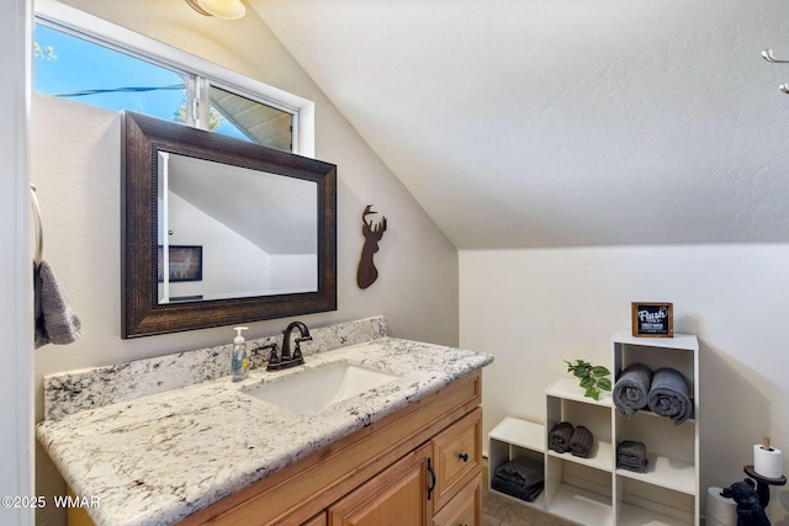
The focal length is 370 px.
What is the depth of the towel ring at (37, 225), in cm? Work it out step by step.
Edge pixels: (34, 183), (38, 267)
True span ≈ 14.5 cm
Span in the image = √((38 - 34)² + (267 - 183)²) = 84 px
Distance from the camera = focal length · true span / span in the image = 370 · 14.5 / 84 = 63.9 cm
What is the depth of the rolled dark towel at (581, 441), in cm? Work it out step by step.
Edge pixels: (581, 425), (581, 457)
True span ≈ 16.7 cm
Span in the image = 457 - 425 = 32 px
Distance from the camera = focal length · true span / span in the image = 370 · 16.7 / 32 = 193.1 cm
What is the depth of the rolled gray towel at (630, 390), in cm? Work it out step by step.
Edge pixels: (632, 364), (631, 416)
True span ≈ 23.4 cm
Span in the image = √((632 - 631)² + (416 - 364)²) = 52 px
Distance from the camera = focal length · true span / span in the image = 370 · 23.4 / 52 = 166.5 cm
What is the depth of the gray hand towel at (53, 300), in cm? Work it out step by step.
Edge pixels: (42, 261), (42, 346)
True span ≈ 15.8 cm
Span in the image = 346 - 261 = 85 px
Distance from the camera = focal length · true span / span in the image = 370 · 15.8 / 85 = 68.8 cm
